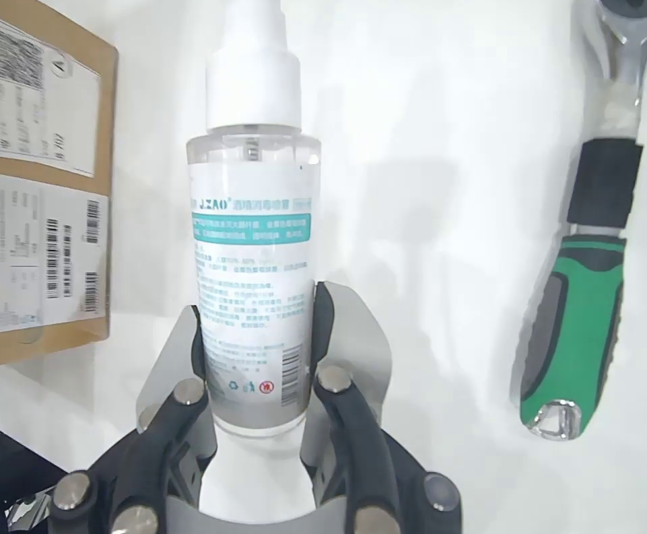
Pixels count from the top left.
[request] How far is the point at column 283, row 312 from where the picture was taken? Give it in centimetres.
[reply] ~9.5 centimeters
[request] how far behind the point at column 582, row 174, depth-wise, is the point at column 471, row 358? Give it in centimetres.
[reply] ~2.7 centimeters
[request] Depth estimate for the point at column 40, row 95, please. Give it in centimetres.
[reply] ~18.5 centimeters
